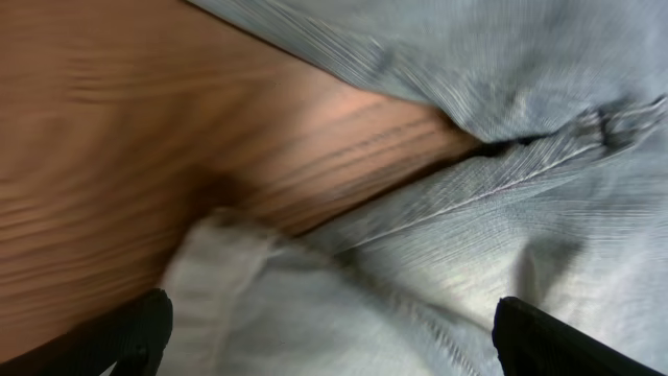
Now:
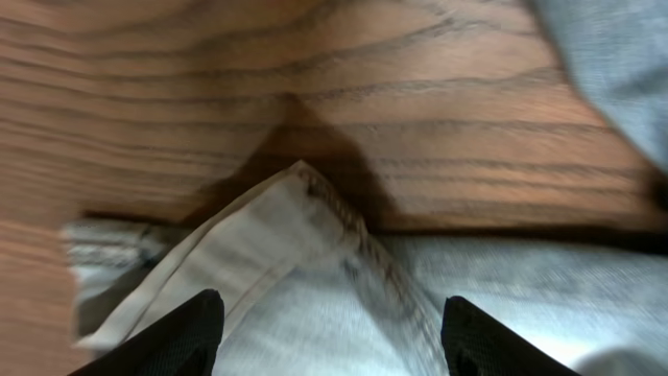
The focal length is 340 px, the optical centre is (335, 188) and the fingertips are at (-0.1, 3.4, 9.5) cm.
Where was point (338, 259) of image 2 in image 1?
[264, 259]
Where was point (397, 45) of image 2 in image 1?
[236, 112]
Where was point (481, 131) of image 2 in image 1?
[317, 136]
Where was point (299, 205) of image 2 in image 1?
[218, 237]
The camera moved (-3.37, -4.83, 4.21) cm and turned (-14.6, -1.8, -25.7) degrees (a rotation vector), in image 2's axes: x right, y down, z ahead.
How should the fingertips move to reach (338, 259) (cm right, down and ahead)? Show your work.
Match in image 1: (264, 259)
Lens distortion: small
With the camera's turn undone = (264, 259) rotated by (14.6, 1.8, 25.7) degrees = (271, 139)
Parallax in y = 139 − 259 = -120 px
Pixels from centre = 139 − 188 = -49 px
Depth = (focal length × move down − pixels from centre × move ahead) / parallax = (340 × (-4.83) − (-49) × 4.21) / (-120) = (-1642.2 − (-206.29)) / (-120) = -1435.91 / (-120) = 12.0 cm
Right of the camera = (x − centre x) × depth / focal length = (338 − 335) × 12.0 / 340 = 0.1 cm
Down from the camera = (y − centre y) × depth / focal length = (259 − 188) × 12.0 / 340 = 2.5 cm
Offset = (right, down, depth) − fingertips = (0.1, 2.5, 12.0) − (-0.1, 3.4, 9.5) = (0.2, -0.9, 2.5) cm
Would closing now pinch that exact spot? no
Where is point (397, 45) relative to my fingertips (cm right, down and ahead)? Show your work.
Match in image 1: (236, 112)
Lens distortion: small
With the camera's turn undone = (236, 112) rotated by (14.6, 1.8, 25.7) degrees = (304, -22)
Parallax in x = 304 − 397 = -93 px
Pixels from centre = 304 − 335 = -31 px
Depth = (focal length × move right − pixels from centre × move ahead) / parallax = (340 × (-3.37) − (-31) × 4.21) / (-93) = (-1145.8 − (-130.51)) / (-93) = -1015.29 / (-93) = 10.9 cm
Right of the camera = (x − centre x) × depth / focal length = (397 − 335) × 10.9 / 340 = 2.0 cm
Down from the camera = (y − centre y) × depth / focal length = (45 − 188) × 10.9 / 340 = -4.6 cm
Offset = (right, down, depth) − fingertips = (2.0, -4.6, 10.9) − (-0.1, 3.4, 9.5) = (2.1, -8.0, 1.4) cm
Would closing now pinch that exact spot? no
